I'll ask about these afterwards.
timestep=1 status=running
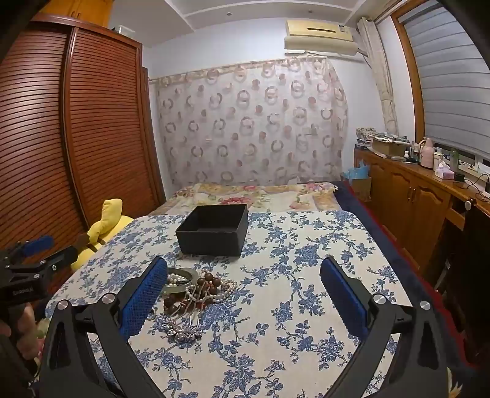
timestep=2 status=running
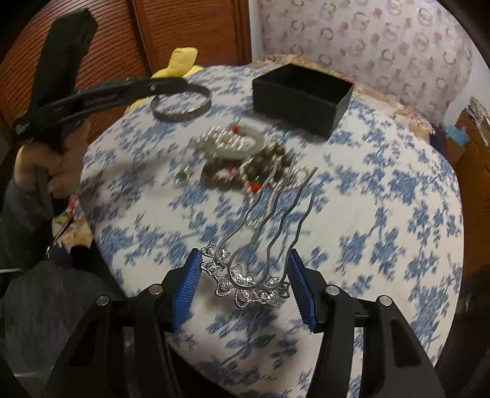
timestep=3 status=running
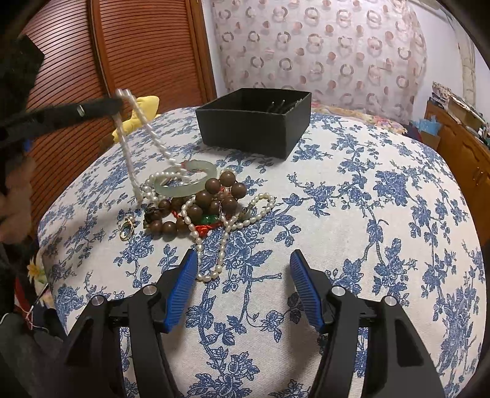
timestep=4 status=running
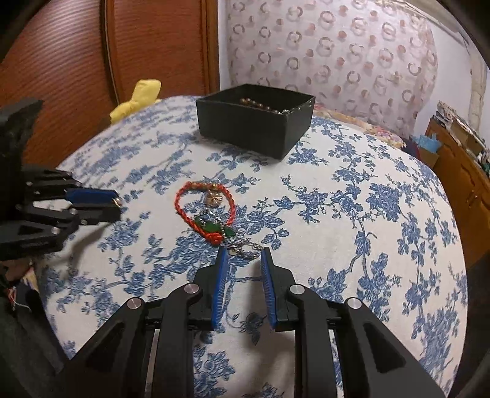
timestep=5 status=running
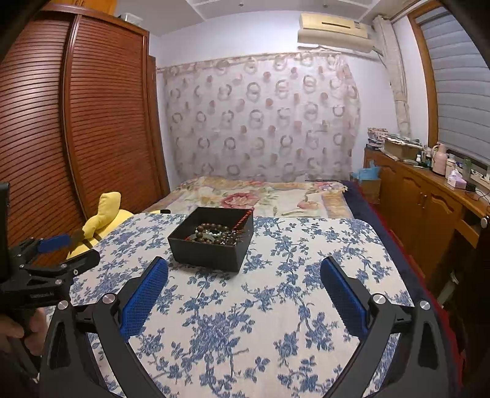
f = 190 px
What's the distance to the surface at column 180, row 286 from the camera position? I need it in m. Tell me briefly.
Around 0.28 m.
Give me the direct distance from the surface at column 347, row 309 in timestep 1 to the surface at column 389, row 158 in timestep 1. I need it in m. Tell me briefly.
1.82 m
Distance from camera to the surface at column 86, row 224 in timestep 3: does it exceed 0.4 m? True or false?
False.
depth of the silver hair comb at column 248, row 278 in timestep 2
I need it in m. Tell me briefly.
Around 0.13 m.
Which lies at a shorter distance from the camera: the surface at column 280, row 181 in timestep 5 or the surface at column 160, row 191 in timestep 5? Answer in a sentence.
The surface at column 160, row 191 in timestep 5 is in front.
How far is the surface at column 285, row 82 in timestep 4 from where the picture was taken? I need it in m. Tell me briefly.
About 1.70 m from the camera.
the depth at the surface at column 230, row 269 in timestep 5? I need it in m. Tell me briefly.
About 0.31 m.
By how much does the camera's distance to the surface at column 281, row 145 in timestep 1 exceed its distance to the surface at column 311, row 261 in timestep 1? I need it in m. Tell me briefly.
Roughly 1.77 m.
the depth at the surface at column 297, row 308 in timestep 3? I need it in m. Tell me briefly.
0.10 m from the camera.
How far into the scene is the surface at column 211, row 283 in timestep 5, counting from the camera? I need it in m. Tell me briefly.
Approximately 0.29 m.
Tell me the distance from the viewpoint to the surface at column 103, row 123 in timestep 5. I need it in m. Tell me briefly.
About 0.77 m.
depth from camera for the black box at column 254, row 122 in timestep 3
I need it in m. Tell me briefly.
Estimated at 0.20 m.
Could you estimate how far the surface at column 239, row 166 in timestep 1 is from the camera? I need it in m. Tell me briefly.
2.25 m, roughly.
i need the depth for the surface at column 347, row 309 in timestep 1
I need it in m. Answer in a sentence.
It's about 0.07 m away.
